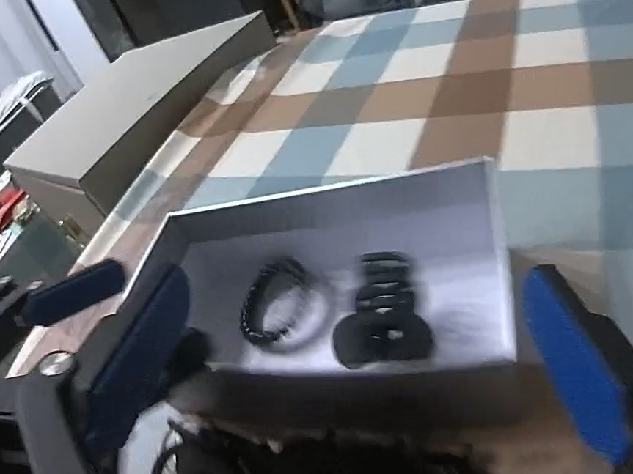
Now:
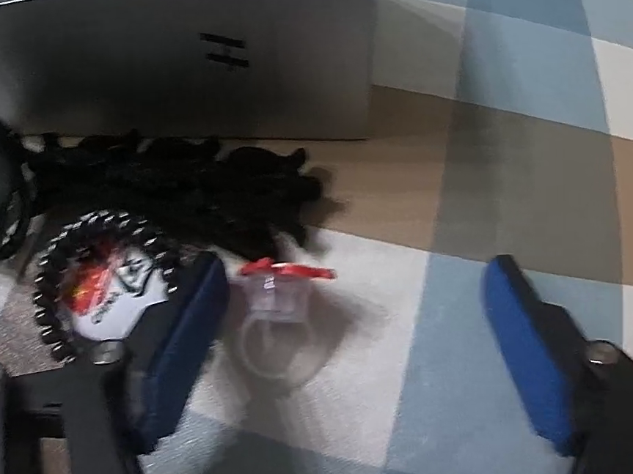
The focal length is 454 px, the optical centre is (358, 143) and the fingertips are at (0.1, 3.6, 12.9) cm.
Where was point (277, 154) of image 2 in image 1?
[450, 453]
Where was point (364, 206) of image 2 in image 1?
out of view
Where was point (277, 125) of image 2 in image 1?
[448, 424]
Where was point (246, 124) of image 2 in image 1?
[422, 425]
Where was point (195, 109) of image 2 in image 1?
[378, 412]
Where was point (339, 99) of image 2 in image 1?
[497, 408]
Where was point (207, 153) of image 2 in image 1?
[394, 453]
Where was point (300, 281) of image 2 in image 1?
out of view
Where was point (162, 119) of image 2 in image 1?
[351, 417]
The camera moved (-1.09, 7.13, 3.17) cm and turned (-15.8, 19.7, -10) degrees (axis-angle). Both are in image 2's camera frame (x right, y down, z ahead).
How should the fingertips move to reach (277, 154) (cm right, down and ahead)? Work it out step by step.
Same point in image 1: (450, 453)
Lens distortion: too large to triangulate
Depth: about 13.6 cm
Right of the camera = (x - centre x) * depth / focal length = (277 - 358) * 13.6 / 454 = -2.4 cm
Down from the camera = (y - centre y) * depth / focal length = (154 - 143) * 13.6 / 454 = 0.3 cm
Offset = (right, down, depth) - fingertips = (-2.4, 0.3, 13.6) - (0.1, 3.6, 12.9) = (-2.5, -3.3, 0.7) cm
Would the fingertips close on that exact spot? no
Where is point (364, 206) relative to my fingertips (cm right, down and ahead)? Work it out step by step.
Same point in image 1: out of view, so can't triangulate
Depth: about 13.7 cm
Right of the camera = (x - centre x) * depth / focal length = (364 - 358) * 13.7 / 454 = 0.2 cm
Down from the camera = (y - centre y) * depth / focal length = (206 - 143) * 13.7 / 454 = 1.9 cm
Offset = (right, down, depth) - fingertips = (0.2, 1.9, 13.7) - (0.1, 3.6, 12.9) = (0.1, -1.7, 0.8) cm
Would the fingertips close on that exact spot? maybe
